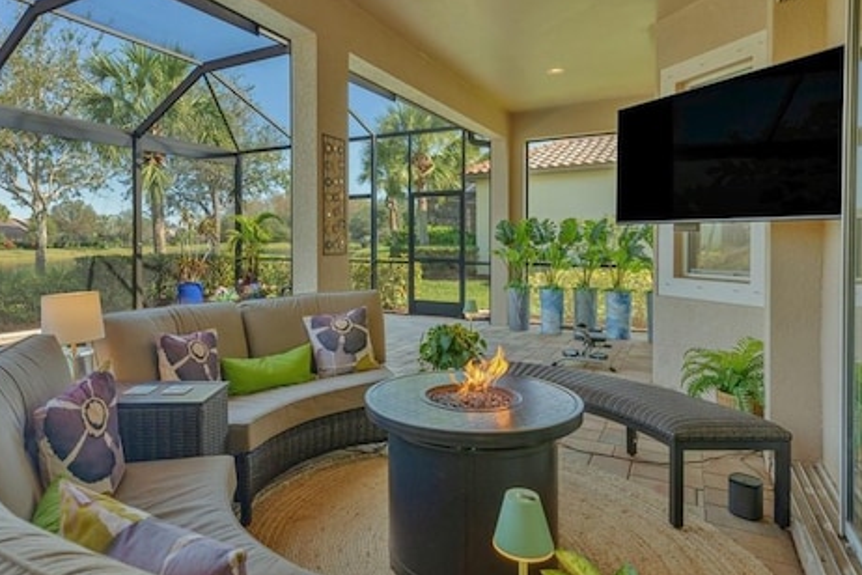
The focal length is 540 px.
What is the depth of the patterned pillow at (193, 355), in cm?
297.1
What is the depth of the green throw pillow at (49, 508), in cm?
151.5
